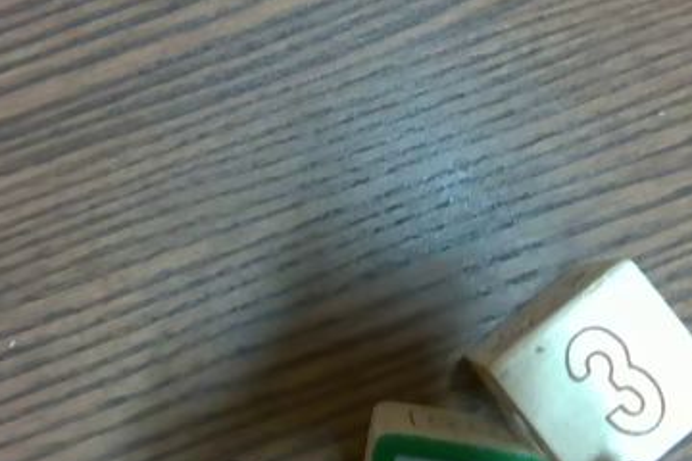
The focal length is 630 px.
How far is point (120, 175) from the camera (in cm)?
12.8
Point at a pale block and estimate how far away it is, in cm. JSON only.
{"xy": [596, 369], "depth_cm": 10.2}
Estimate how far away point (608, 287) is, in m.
0.10
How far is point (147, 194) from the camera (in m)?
0.13
